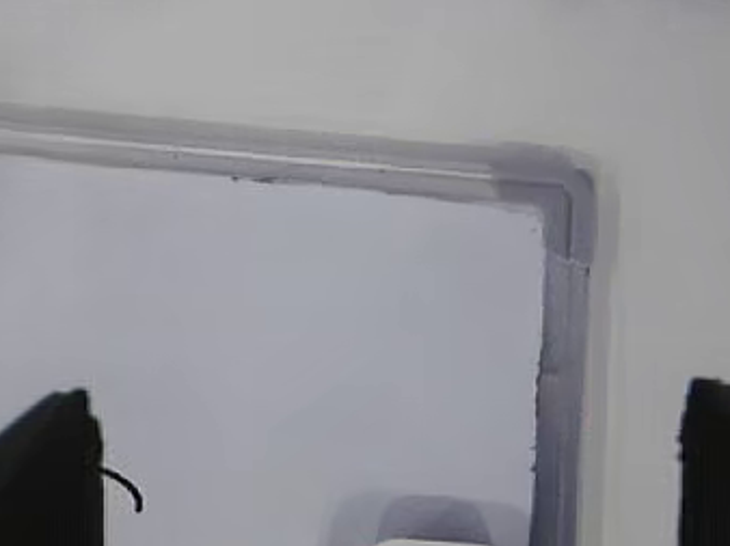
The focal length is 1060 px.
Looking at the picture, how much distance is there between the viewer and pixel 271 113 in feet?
1.615

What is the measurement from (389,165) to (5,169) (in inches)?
6.85

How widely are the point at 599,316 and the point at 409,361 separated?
0.276 feet

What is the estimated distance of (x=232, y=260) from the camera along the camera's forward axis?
46.4 cm

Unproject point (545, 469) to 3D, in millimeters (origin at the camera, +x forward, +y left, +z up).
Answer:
(429, -73, -79)

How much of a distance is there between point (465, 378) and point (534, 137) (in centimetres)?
11.9

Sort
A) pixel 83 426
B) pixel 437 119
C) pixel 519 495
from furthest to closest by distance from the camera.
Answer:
pixel 437 119 > pixel 519 495 > pixel 83 426

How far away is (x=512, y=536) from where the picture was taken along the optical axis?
0.422 meters

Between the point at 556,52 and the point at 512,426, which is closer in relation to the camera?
the point at 512,426

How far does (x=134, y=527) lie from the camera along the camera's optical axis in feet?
1.415

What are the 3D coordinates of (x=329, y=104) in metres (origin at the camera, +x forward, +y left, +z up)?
(0.492, 0.017, 0.079)

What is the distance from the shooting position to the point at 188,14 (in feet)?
1.682

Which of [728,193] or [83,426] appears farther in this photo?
[728,193]

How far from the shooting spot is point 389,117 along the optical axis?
488mm

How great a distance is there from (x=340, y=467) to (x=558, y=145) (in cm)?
17.4

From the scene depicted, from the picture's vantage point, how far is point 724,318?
0.449 m

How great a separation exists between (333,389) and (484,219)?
9.9 centimetres

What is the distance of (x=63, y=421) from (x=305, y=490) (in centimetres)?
33.1

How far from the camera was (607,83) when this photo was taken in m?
0.487

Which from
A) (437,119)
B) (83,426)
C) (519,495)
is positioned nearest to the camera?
(83,426)

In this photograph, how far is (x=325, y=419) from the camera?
44.0 cm

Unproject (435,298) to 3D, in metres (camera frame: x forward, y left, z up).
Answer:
(0.453, -0.030, -0.011)

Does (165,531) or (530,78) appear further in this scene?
(530,78)
